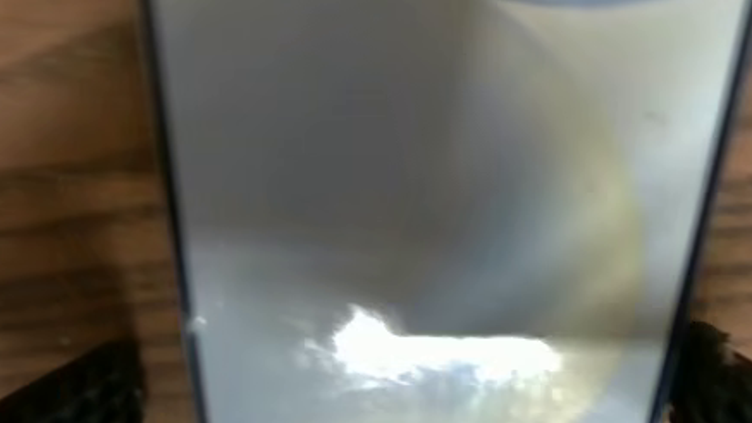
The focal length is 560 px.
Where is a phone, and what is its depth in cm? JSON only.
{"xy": [449, 33], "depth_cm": 7.6}
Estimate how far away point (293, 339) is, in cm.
9.2
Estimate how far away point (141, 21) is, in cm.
7.7
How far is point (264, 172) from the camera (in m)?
0.083
